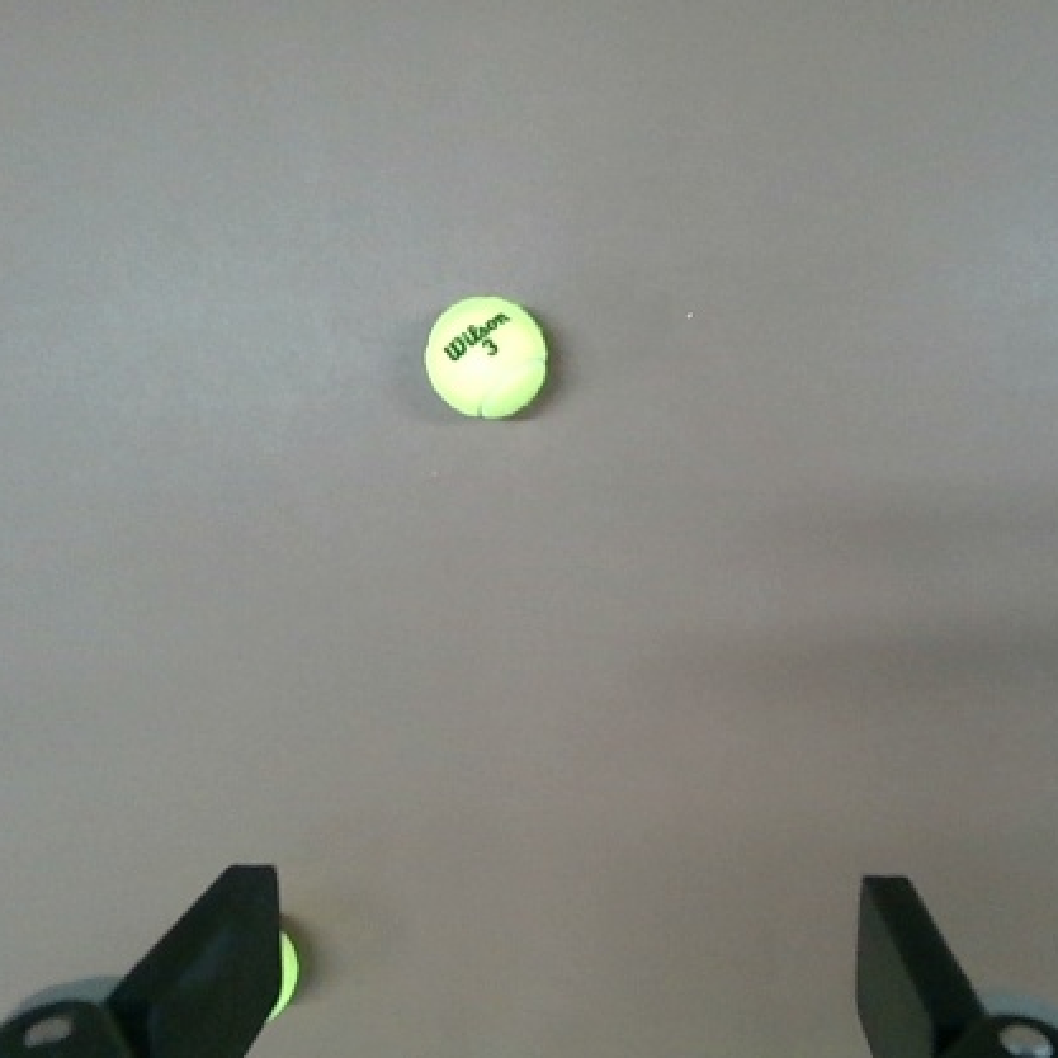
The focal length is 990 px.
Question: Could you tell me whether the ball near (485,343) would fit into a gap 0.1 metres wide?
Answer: Yes

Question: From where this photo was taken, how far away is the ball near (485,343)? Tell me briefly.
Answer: Roughly 0.538 metres from the viewpoint.

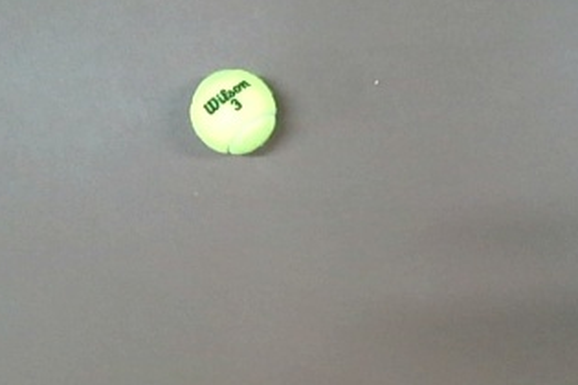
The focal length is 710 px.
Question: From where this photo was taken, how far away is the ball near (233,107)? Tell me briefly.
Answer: Roughly 0.552 metres from the viewpoint.

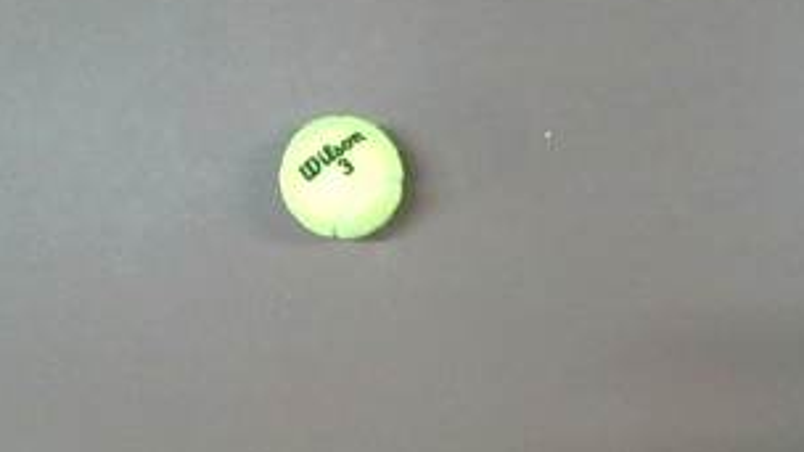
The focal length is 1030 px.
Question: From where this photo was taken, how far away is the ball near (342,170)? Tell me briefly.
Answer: Roughly 0.552 metres from the viewpoint.

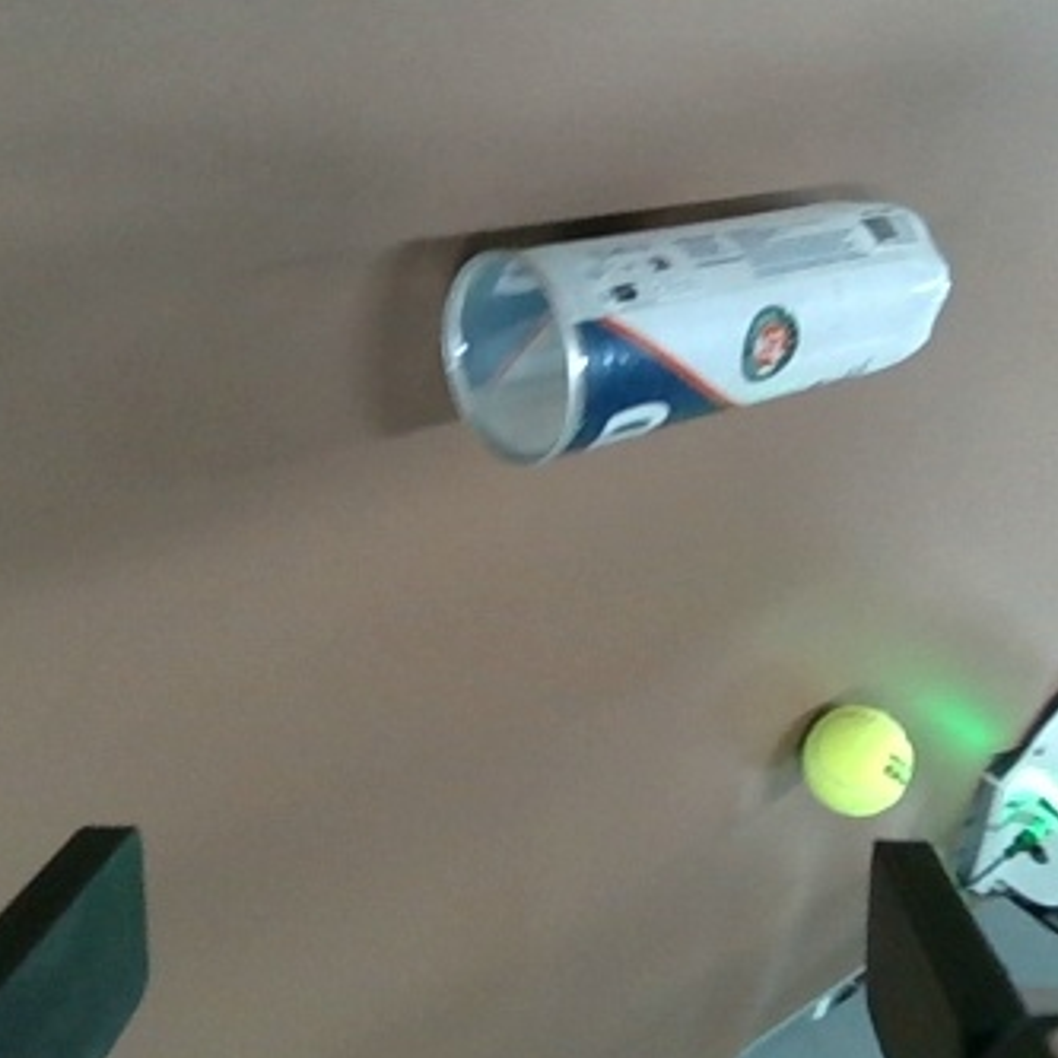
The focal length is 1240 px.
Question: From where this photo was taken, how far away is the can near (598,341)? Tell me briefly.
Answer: Roughly 0.412 metres from the viewpoint.

